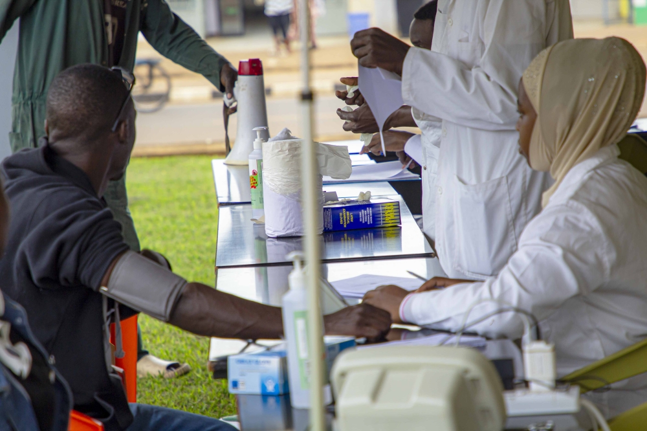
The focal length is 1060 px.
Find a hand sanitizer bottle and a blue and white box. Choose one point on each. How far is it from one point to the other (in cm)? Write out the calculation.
Hand sanitizer bottle: pixel (298, 336), depth ≈ 136.9 cm
Blue and white box: pixel (272, 367), depth ≈ 144.0 cm
Gap in the image plane ≈ 6.2 cm
Depth gap = 144.0 − 136.9 = 7.1 cm
Total distance = √(gap in the image plane² + depth gap²) = √(6.2² + 7.1²) = 9.4 cm
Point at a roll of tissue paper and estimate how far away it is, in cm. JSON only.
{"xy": [291, 180], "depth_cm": 203.5}
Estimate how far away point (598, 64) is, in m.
1.666
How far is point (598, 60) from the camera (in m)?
1.668
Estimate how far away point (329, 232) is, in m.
2.191
